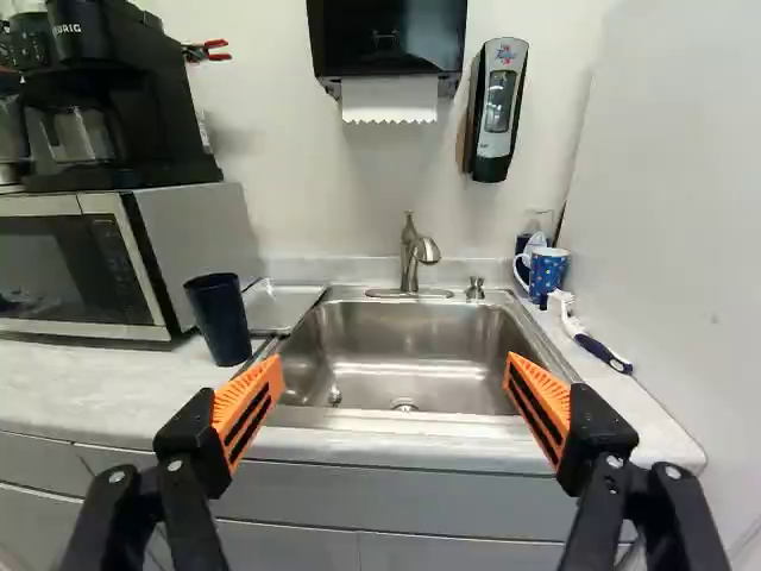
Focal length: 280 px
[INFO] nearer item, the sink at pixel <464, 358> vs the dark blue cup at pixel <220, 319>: dark blue cup
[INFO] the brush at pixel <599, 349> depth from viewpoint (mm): 551
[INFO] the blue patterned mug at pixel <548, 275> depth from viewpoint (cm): 73.0
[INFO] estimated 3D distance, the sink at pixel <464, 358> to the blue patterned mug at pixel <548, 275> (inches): 12.6
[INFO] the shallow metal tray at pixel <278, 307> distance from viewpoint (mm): 781
